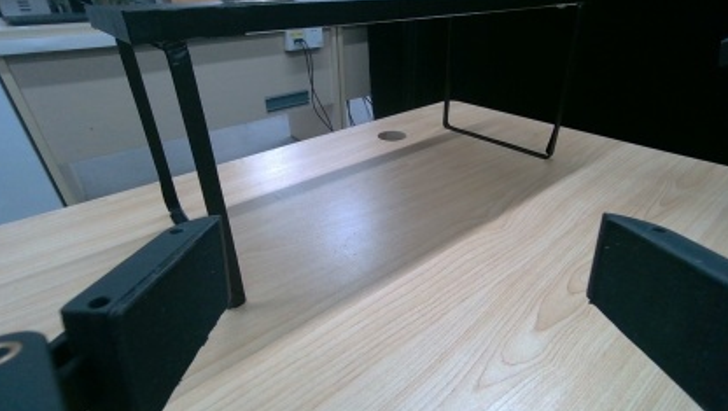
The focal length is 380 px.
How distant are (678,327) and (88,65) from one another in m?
1.678

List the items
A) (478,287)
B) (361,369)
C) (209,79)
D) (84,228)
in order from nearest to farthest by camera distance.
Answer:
(361,369) < (478,287) < (84,228) < (209,79)

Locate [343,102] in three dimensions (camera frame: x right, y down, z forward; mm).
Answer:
(-108, -553, 2038)

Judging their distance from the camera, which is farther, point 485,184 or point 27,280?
point 485,184

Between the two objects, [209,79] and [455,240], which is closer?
[455,240]

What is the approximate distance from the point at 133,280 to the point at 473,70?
1.752 m

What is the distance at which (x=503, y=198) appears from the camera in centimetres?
55.7

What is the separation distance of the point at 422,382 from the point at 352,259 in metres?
0.173

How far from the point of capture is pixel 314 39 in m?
1.795

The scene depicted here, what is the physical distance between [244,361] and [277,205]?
27.5 centimetres

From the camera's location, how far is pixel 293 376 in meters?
0.308

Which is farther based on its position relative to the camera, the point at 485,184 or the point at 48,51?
the point at 48,51

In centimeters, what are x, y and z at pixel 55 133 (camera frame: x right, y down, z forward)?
(-109.1, -25.4, 133.8)

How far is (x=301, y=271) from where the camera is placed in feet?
1.397

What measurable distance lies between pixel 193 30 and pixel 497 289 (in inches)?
13.52

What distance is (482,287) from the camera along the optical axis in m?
0.391

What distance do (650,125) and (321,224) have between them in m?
1.147

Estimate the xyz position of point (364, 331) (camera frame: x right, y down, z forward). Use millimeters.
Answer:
(1, 115, 347)

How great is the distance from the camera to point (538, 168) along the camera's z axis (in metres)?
0.641

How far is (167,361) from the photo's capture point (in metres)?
0.066

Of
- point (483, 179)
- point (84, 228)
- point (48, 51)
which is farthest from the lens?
point (48, 51)

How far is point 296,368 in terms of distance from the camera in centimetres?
31.5

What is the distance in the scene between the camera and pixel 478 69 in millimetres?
1606
